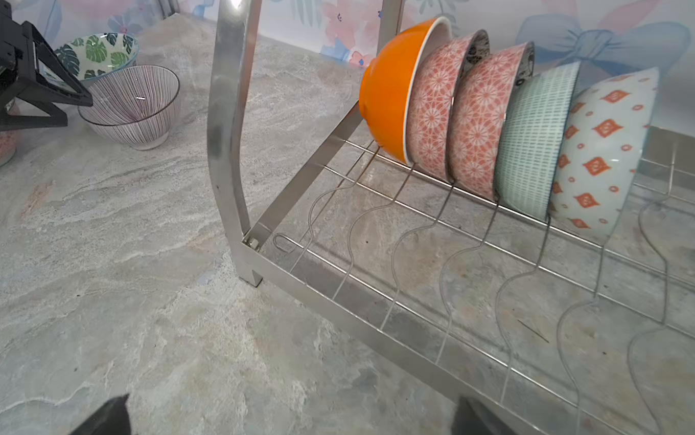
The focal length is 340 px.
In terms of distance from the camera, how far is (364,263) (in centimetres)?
31.7

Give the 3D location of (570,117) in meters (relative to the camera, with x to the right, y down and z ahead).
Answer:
(0.149, -0.064, 0.265)

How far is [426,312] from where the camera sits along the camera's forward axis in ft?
0.968

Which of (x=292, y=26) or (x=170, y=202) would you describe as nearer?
(x=170, y=202)

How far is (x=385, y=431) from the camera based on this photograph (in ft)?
0.787

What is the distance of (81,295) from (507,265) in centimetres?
37.9

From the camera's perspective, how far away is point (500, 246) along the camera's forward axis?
1.112 feet

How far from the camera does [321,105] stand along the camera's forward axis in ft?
1.498

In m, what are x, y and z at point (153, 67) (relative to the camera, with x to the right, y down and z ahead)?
(-0.240, -0.173, 0.391)

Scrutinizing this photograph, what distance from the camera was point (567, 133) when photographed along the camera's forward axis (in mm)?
262

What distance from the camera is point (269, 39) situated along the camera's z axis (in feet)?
1.918

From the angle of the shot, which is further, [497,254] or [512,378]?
[497,254]

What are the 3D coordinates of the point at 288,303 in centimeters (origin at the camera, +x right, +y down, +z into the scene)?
(-5.3, 6.8, 28.7)

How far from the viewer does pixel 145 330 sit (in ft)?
0.854

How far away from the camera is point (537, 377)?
0.273m

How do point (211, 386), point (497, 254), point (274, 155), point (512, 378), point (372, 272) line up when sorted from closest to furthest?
point (211, 386)
point (512, 378)
point (372, 272)
point (497, 254)
point (274, 155)

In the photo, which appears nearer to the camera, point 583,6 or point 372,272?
point 372,272

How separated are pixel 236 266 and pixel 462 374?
0.628ft

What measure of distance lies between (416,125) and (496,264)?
0.137 meters

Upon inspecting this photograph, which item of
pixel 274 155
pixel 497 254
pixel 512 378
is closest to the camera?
pixel 512 378

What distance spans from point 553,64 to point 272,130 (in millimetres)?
337

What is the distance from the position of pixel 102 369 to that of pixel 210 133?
0.646ft

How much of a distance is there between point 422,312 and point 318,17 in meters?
0.450
